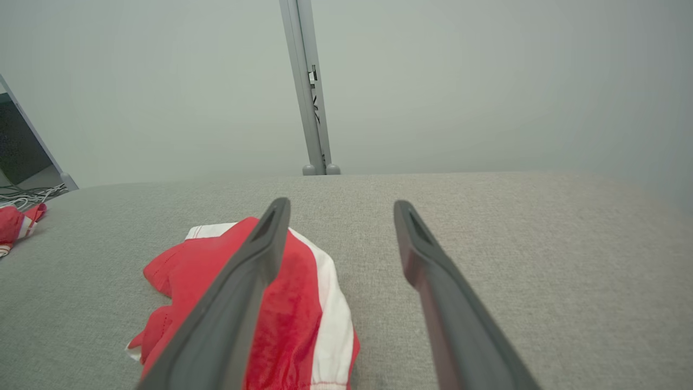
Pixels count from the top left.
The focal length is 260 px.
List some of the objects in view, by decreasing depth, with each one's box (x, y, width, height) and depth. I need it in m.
- grey metal post: [279, 0, 46, 176], 0.668 m
- grey metal post: [296, 0, 45, 174], 0.556 m

